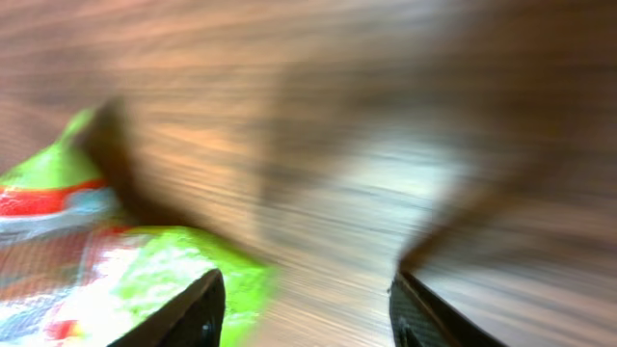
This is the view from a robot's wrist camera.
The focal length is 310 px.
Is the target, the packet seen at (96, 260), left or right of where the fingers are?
Left
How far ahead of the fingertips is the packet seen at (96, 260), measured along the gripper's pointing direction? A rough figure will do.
2 centimetres
